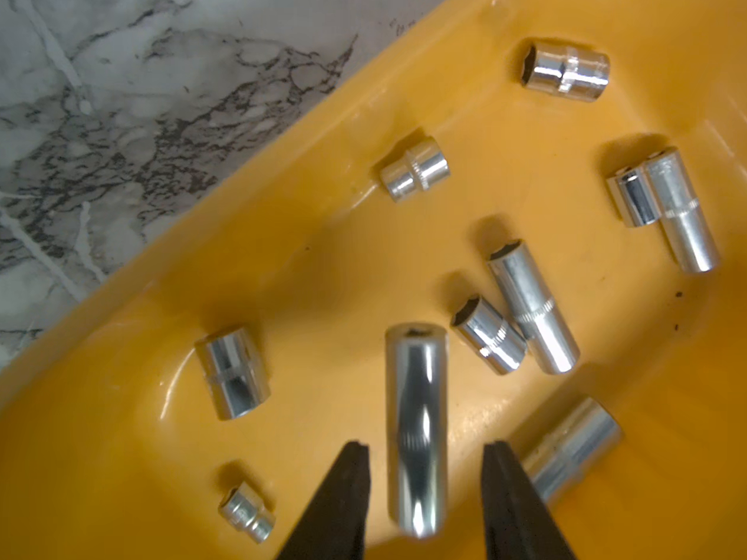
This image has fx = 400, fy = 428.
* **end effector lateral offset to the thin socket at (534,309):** right by 4.2 cm
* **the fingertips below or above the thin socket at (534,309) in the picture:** below
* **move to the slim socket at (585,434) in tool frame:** right by 6.3 cm, then down by 4.1 cm, then forward by 3.9 cm
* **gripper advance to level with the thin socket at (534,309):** 5.3 cm
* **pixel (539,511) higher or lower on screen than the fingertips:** lower
